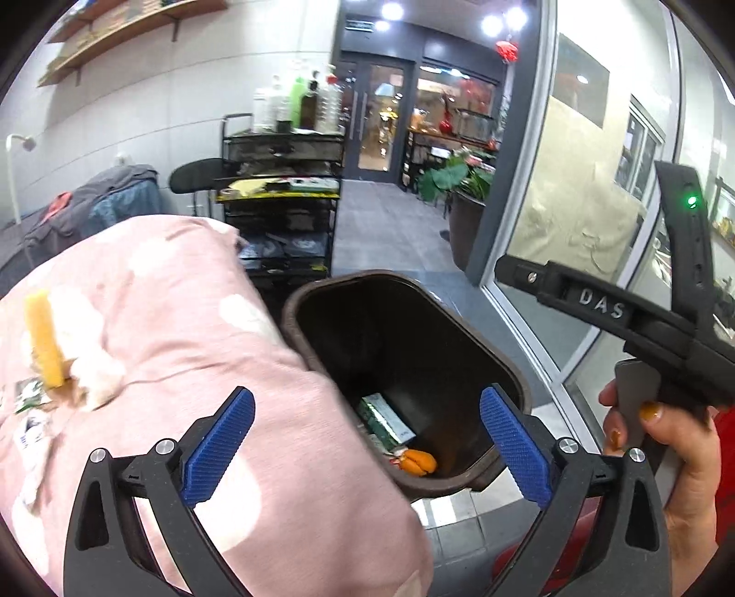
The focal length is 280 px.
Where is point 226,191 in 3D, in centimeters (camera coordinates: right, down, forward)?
(-36.1, -29.6, 60.5)

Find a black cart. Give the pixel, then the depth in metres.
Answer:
[280, 197], 0.632 metres

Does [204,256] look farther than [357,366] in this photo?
No

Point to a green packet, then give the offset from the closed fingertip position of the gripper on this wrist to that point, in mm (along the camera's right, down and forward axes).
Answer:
(383, 418), offset (29, 175, 380)

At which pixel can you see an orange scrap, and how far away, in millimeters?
[418, 462], 447 millimeters

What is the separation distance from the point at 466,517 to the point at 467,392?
1.996 feet

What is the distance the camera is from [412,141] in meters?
3.59

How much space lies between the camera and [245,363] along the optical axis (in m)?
0.18

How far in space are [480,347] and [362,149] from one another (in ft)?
14.06

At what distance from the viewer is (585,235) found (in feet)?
4.99

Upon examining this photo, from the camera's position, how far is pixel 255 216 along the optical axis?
787mm

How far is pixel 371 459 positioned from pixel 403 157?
14.610ft

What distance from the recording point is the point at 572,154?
1141 mm

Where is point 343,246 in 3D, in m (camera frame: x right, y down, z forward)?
(-0.199, -0.490, 2.210)

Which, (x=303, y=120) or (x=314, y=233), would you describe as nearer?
(x=303, y=120)

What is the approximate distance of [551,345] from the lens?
3.985 feet

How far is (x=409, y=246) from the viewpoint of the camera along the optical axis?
2357 mm

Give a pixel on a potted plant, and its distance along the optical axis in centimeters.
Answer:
(459, 183), 195.0 centimeters

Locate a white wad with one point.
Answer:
[92,372]

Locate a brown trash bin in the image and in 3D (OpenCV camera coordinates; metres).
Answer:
[381,275], at (0.018, -0.049, 0.421)

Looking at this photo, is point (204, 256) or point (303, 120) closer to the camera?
point (204, 256)

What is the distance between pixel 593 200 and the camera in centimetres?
135.5

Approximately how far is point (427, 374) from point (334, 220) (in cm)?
57.6
